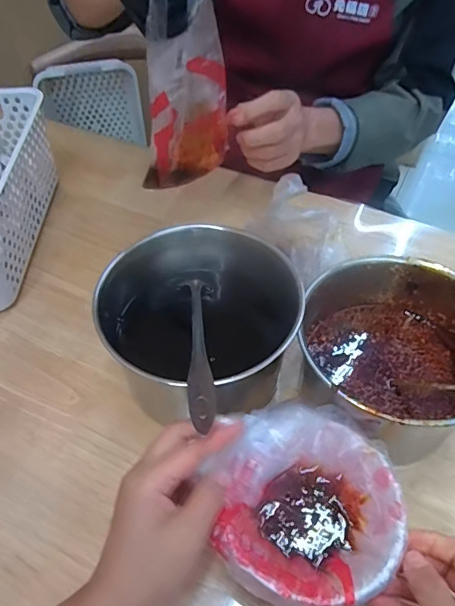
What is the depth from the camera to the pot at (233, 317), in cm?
42.8
